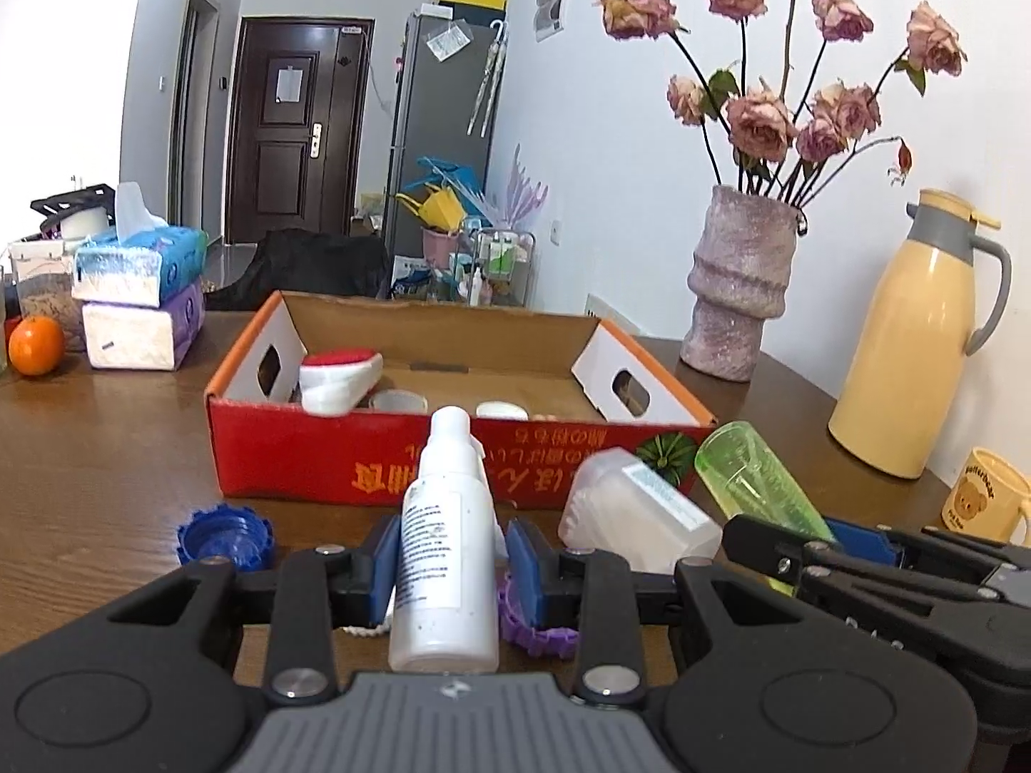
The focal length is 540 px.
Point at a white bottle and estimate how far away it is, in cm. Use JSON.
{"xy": [447, 584], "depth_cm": 12.0}
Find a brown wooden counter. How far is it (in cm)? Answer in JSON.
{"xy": [68, 477], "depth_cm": 30.1}
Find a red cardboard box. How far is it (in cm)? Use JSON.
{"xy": [332, 463], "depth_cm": 31.2}
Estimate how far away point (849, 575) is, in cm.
11.4
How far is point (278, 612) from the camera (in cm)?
7.5
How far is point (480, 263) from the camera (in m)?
2.123
